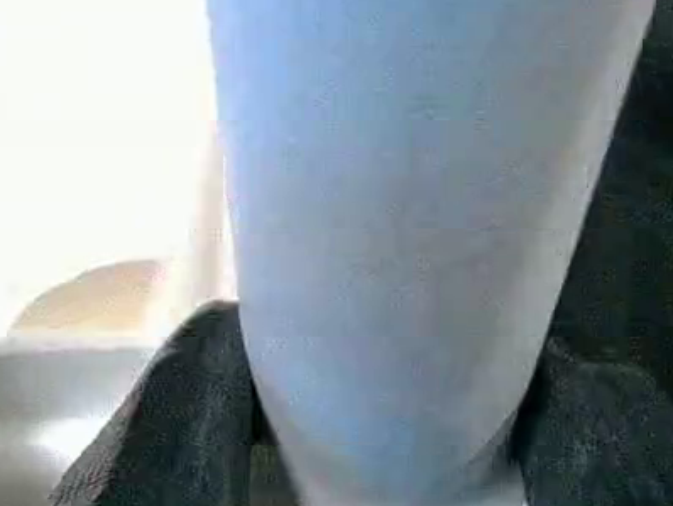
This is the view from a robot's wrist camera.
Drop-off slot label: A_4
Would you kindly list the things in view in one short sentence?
In view are a large pale blue-grey tapered object, dark textured material on both sides of it, a shiny grey surface at the lower left, a tan rounded shape and a bright white background.
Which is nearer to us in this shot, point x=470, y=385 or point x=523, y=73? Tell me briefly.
That's point x=523, y=73.
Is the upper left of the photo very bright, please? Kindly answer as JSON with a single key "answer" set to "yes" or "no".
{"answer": "yes"}
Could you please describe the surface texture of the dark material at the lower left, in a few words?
Rough and finely grained
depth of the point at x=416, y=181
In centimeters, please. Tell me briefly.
6.4 centimetres or so.
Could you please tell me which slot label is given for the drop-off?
The drop-off slot label is A_4.
